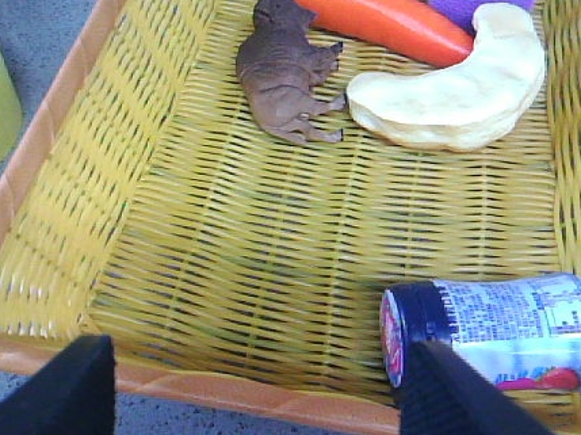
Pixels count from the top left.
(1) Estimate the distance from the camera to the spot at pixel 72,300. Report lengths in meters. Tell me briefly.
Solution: 0.287 meters from the camera.
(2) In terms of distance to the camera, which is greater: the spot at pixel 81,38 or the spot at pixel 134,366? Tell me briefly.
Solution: The spot at pixel 81,38 is the more distant one.
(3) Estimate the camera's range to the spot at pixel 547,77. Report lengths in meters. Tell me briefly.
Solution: 0.408 meters from the camera.
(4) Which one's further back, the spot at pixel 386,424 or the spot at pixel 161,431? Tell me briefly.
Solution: The spot at pixel 161,431 is more distant.
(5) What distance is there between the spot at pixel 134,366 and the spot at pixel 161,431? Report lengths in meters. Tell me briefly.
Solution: approx 0.076 meters
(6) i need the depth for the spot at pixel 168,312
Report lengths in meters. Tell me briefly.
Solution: Close to 0.303 meters.
